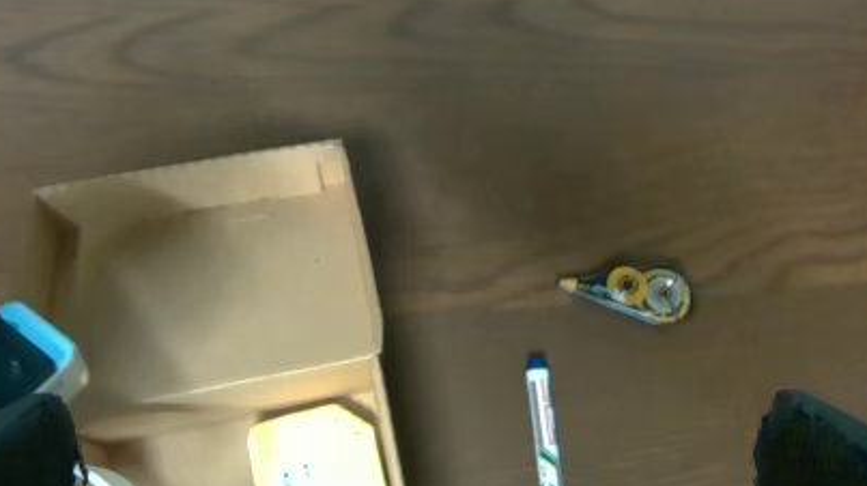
How much do the fingers need to go left or right to get in line with the blue pen at column 538, row 375?
[A] left by 85 millimetres
[B] right by 85 millimetres
B
Give the depth of the blue pen at column 538, row 375 relative to the camera.
[A] 818 millimetres
[B] 2391 millimetres
[C] 1398 millimetres
[D] 478 millimetres
D
